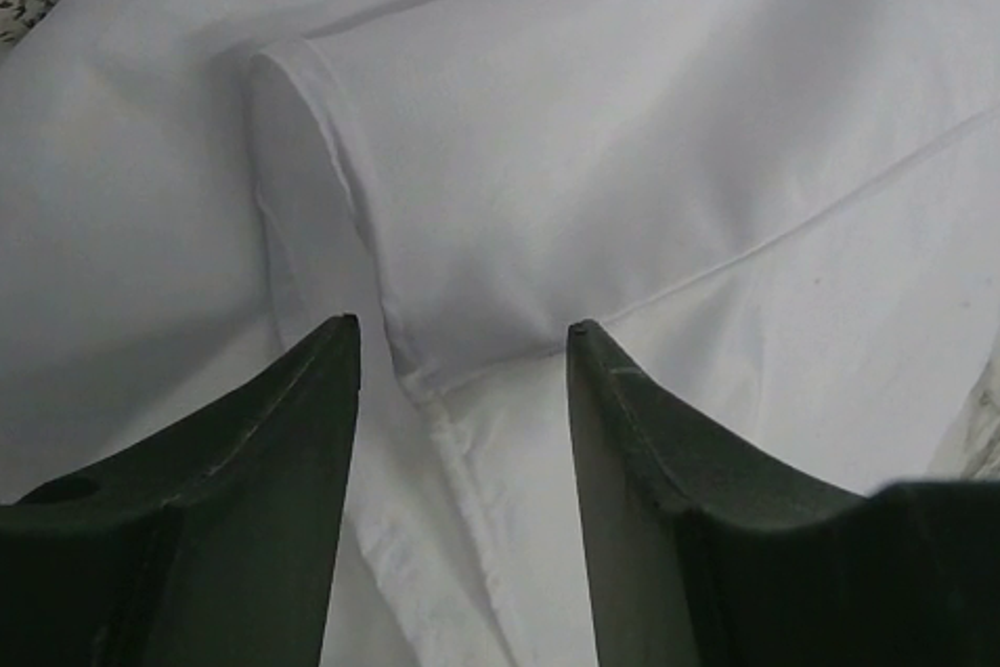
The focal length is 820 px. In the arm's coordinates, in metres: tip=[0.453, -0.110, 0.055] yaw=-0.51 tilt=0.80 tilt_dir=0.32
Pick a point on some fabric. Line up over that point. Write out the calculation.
Fabric: pixel (63, 284)
Spot straight below the gripper: (461, 335)
Gap right in the picture ≈ -0.059 m
Gap up in the picture ≈ 0.013 m
Picture right, in the arm's axes = (cos(yaw), sin(yaw)) = (cos(-0.51), sin(-0.51)) = (0.873, -0.488)
Picture up, in the arm's axes = (-sin(yaw), cos(yaw)) = (0.488, 0.873)
Move = gap right * picture right + gap up * picture up = -0.059 * (0.873, -0.488) + 0.013 * (0.488, 0.873) = (-0.045, 0.040) m
Goal = tip + move = (0.453, -0.110) + (-0.045, 0.040) = (0.408, -0.070) m
Distance to move = sqrt((-0.045)^2 + 0.040^2) = 0.060 m
Lined up already (within 0.02 m)? 0.060 >= 0.02, so no
